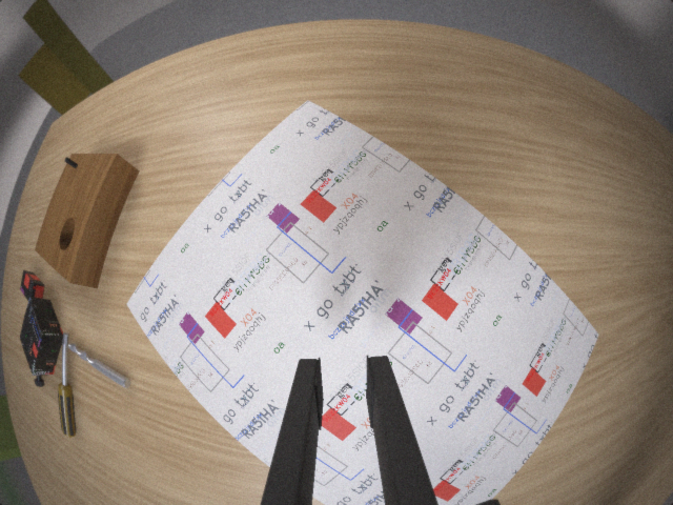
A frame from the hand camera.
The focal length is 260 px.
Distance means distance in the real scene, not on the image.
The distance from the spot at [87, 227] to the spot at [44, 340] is 13 centimetres.
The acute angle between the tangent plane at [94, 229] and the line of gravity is 0°.
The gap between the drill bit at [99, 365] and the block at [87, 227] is 6 centimetres.
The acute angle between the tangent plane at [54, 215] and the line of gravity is 90°.
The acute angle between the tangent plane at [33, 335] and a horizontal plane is 0°.
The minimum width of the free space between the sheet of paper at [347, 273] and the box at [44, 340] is 12 centimetres.
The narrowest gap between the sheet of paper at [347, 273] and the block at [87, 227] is 5 centimetres.
